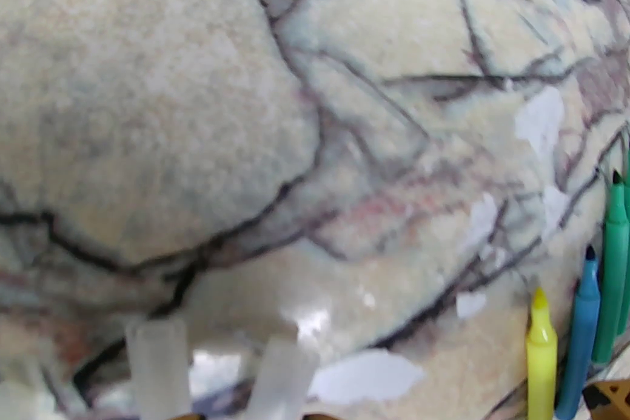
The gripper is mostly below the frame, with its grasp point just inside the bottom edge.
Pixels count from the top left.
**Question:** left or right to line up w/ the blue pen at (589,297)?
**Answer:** right

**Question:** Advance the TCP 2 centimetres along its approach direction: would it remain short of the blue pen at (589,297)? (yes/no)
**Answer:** yes

